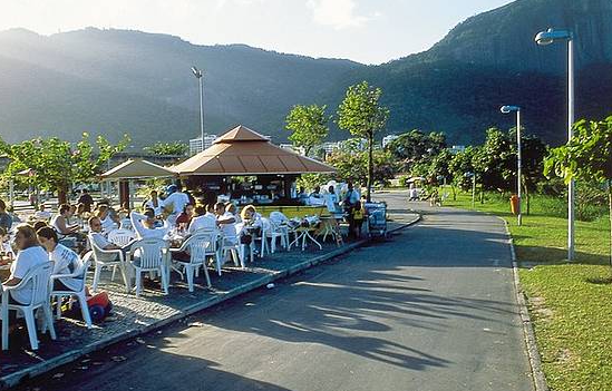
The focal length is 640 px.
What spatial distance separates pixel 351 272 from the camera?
12924mm

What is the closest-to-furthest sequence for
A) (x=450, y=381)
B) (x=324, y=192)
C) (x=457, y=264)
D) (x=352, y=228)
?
(x=450, y=381) < (x=457, y=264) < (x=352, y=228) < (x=324, y=192)

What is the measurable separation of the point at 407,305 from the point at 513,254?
7343 millimetres

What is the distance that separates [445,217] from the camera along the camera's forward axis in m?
29.7

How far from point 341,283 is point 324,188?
62.5ft

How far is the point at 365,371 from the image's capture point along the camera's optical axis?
6.18 meters

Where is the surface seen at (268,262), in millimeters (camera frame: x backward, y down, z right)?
(-14040, 1482, -841)

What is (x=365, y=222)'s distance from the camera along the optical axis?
2110 centimetres

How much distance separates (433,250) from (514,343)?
956cm

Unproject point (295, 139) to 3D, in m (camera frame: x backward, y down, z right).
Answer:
(-40.56, -3.52, -0.65)

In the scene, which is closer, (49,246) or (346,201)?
(49,246)

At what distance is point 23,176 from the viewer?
23.7 metres

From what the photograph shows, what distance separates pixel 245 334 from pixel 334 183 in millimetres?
25730

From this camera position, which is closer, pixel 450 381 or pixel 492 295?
pixel 450 381

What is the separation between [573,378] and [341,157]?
3744cm

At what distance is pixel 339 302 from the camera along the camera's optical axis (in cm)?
970

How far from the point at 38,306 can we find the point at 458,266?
30.5 feet

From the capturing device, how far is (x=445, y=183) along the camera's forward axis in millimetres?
64765

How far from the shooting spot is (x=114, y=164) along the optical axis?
209ft

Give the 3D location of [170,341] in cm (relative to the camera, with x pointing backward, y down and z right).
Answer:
(-738, 172, -160)

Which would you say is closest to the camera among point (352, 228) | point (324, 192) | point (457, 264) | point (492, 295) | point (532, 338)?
point (532, 338)

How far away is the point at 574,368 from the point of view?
243 inches

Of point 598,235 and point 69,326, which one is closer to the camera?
point 69,326
